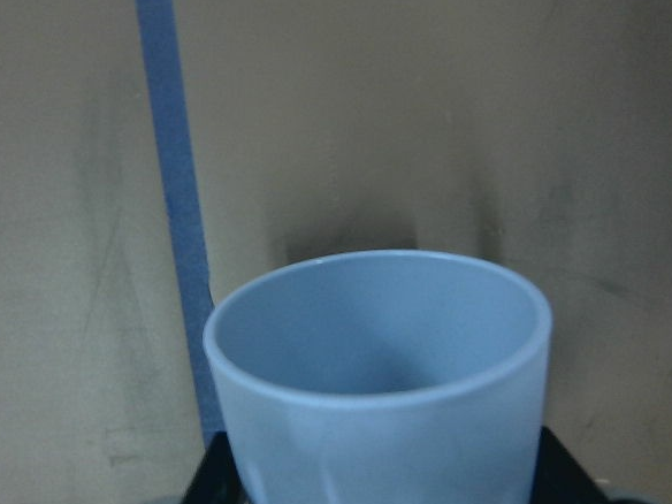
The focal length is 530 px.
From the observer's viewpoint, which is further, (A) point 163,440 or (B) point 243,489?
(A) point 163,440

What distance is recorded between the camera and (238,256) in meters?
0.164

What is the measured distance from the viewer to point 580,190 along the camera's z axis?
0.531 feet

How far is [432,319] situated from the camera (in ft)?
0.535

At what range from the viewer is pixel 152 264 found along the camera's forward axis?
0.164 meters

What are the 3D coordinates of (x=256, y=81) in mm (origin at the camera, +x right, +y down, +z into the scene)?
(-23, -49, 153)

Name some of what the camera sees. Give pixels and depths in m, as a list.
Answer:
- plastic cup (378, 381): 0.169 m

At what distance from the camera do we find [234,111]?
154 millimetres

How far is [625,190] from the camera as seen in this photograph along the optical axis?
162mm

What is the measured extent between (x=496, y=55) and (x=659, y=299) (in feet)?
0.308

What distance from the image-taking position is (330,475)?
0.348 feet

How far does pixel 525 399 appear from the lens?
0.123 metres

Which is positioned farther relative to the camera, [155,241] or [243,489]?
[155,241]

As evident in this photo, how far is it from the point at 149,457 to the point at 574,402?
0.475 ft

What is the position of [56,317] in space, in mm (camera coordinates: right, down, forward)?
(-88, 20, 168)

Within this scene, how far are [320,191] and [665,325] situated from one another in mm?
120

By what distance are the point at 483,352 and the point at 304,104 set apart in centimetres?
9.0
